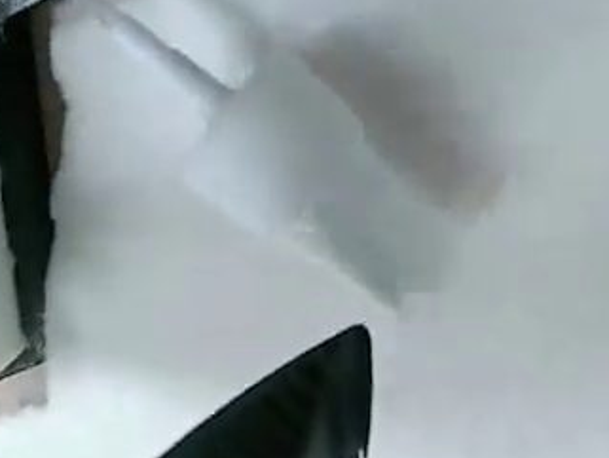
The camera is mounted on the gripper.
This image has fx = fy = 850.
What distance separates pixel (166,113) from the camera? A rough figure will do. 0.15 m
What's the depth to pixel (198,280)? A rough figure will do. 0.16 m
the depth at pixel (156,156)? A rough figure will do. 0.15 m
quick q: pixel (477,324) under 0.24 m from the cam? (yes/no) yes
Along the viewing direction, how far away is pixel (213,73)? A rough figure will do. 0.14 m
